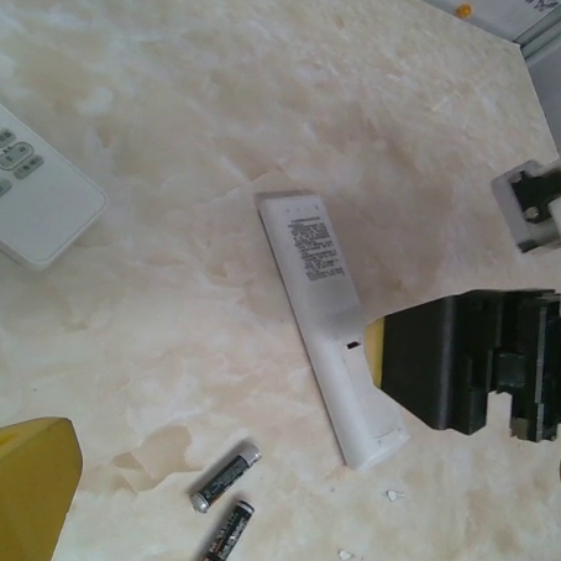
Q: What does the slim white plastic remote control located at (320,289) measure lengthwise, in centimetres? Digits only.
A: 18.2
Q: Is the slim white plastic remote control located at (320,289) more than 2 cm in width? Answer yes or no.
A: yes
